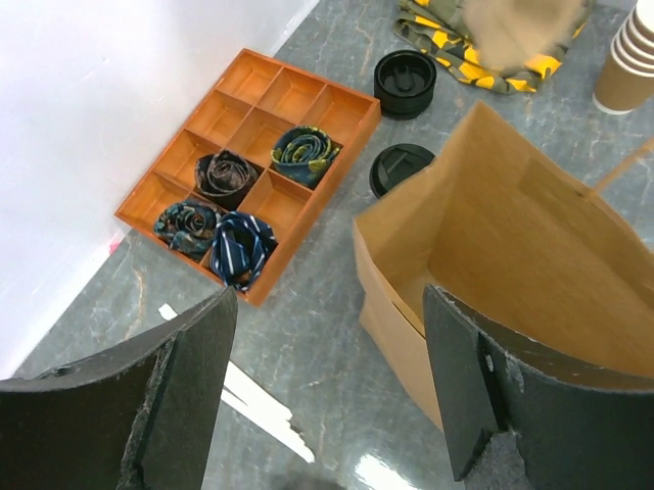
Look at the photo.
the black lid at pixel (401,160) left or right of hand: right
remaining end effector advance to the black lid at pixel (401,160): 304 millimeters
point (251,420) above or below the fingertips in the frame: below
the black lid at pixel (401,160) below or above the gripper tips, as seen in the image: above
